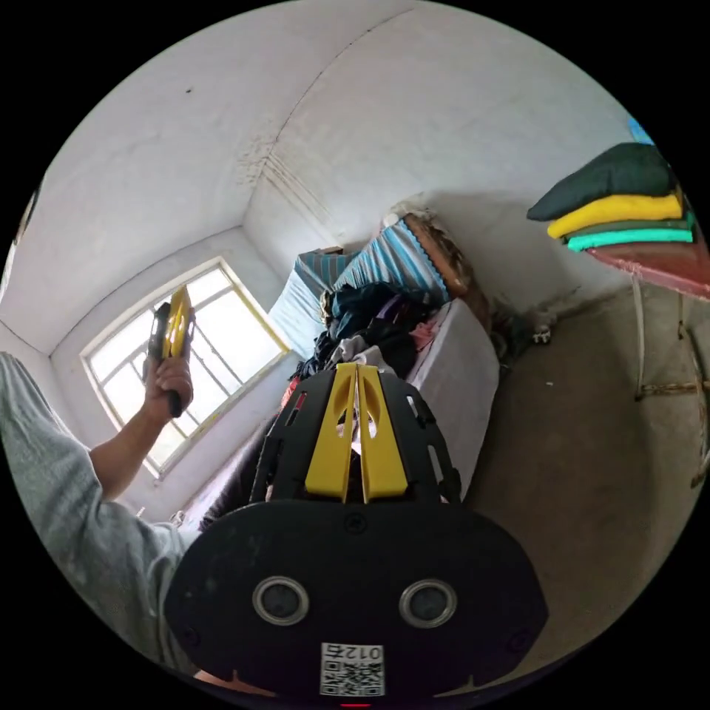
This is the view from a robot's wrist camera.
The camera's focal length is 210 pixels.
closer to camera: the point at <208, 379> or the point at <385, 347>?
The point at <385, 347>
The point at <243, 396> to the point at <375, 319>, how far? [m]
Around 2.47 m
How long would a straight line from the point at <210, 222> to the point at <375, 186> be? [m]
Around 2.82 m
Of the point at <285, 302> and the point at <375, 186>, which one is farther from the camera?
The point at <285, 302>
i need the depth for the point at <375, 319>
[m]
Around 1.39 m
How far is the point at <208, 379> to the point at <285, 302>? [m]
Around 1.76 m
